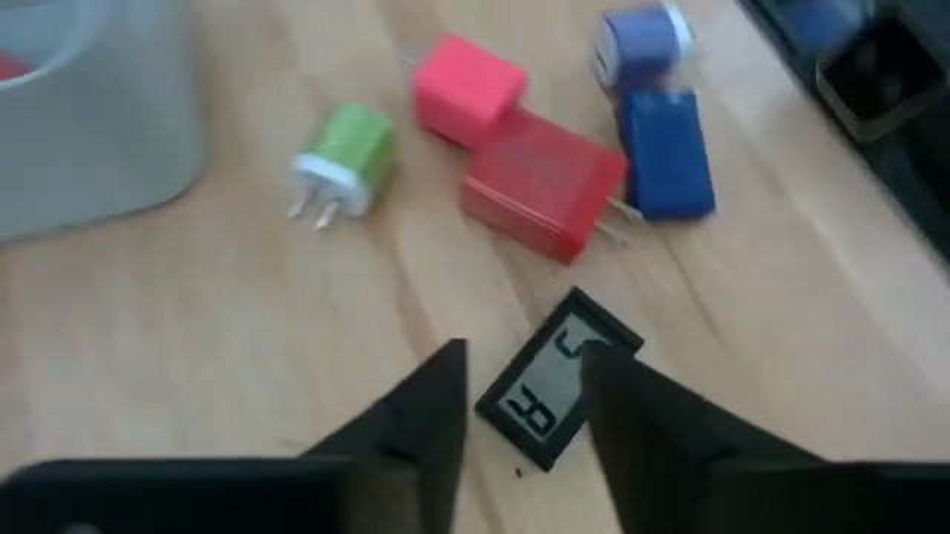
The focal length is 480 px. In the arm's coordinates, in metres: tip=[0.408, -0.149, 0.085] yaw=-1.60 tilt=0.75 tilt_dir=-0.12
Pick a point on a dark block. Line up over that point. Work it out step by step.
Dark block: at (557, 389)
Going straight down, the gripper lands at: (490, 401)
Error right in the image ≈ 0.026 m
Error up in the image ≈ 0.005 m
Image right, in the arm's axes = (cos(yaw), sin(yaw)) = (cos(-1.60), sin(-1.60)) = (-0.029, -1.000)
Image up, in the arm's axes = (-sin(yaw), cos(yaw)) = (1.000, -0.029)
Move = error right × image right + error up × image up = 0.026 × (-0.029, -1.000) + 0.005 × (1.000, -0.029) = (0.004, -0.026) m
New position = tip + move = (0.408, -0.149) + (0.004, -0.026) = (0.412, -0.175) m
Length of the move = √(0.004² + (-0.026)²) = 0.026 m
Lined up to begin with (within 0.02 m)? 0.026 ≥ 0.02, so no
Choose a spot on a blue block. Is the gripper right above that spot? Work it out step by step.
Blue block: at (664, 149)
Going straight down, the gripper lands at: (490, 401)
Error right in the image ≈ 0.081 m
Error up in the image ≈ 0.112 m
Image right, in the arm's axes = (cos(yaw), sin(yaw)) = (cos(-1.60), sin(-1.60)) = (-0.029, -1.000)
Image up, in the arm's axes = (-sin(yaw), cos(yaw)) = (1.000, -0.029)
Move = error right × image right + error up × image up = 0.081 × (-0.029, -1.000) + 0.112 × (1.000, -0.029) = (0.110, -0.084) m
New position = tip + move = (0.408, -0.149) + (0.110, -0.084) = (0.518, -0.233) m
Length of the move = √(0.110² + (-0.084)²) = 0.138 m
Lined up (within 0.02 m)? 0.138 ≥ 0.02, so no
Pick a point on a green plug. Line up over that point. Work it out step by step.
Green plug: at (345, 156)
Going straight down, the gripper lands at: (490, 401)
Error right in the image ≈ -0.060 m
Error up in the image ≈ 0.093 m
Image right, in the arm's axes = (cos(yaw), sin(yaw)) = (cos(-1.60), sin(-1.60)) = (-0.029, -1.000)
Image up, in the arm's axes = (-sin(yaw), cos(yaw)) = (1.000, -0.029)
Move = error right × image right + error up × image up = -0.060 × (-0.029, -1.000) + 0.093 × (1.000, -0.029) = (0.095, 0.057) m
New position = tip + move = (0.408, -0.149) + (0.095, 0.057) = (0.503, -0.092) m
Length of the move = √(0.095² + 0.057²) = 0.111 m
Lined up to begin with (within 0.02 m)? 0.111 ≥ 0.02, so no
